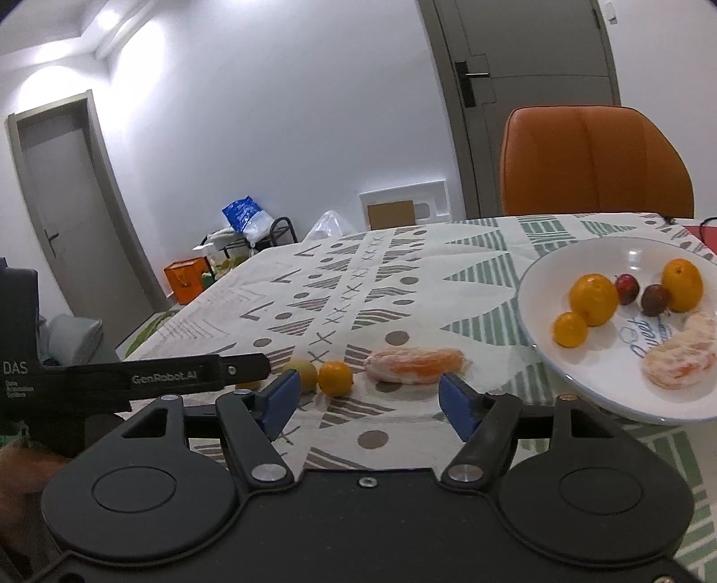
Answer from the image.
Operator: Pushing the white plate at 603,367 from its left side in the image, would it travel toward the edge or the middle of the photo?
a: the middle b: the edge
Robot: b: the edge
Operator: With x counting up from the image's left edge, would assigning the yellow fruit at 593,294's x to the small orange at 334,375 by mistake give an x that is too large or too small?
a: too small b: too large
Robot: b: too large
Operator: A tray lid slides in from the camera's right side. Which is hidden last: the yellow fruit at 593,294 or the small orange at 334,375?
a: the yellow fruit b: the small orange
Robot: b: the small orange
Operator: If the image were mirrored left to right before planning, on which side, left or right, would the white plate at 603,367 appear?
a: left b: right
Robot: a: left
